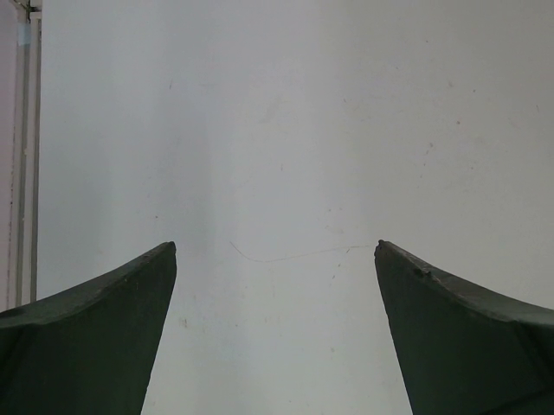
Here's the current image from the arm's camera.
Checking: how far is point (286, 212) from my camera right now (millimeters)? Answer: around 402 mm
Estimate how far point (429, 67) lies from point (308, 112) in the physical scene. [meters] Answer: around 0.168 m
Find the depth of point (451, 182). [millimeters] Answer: around 409 mm
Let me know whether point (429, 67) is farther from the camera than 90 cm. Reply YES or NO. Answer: NO
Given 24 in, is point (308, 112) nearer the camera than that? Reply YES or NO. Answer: YES
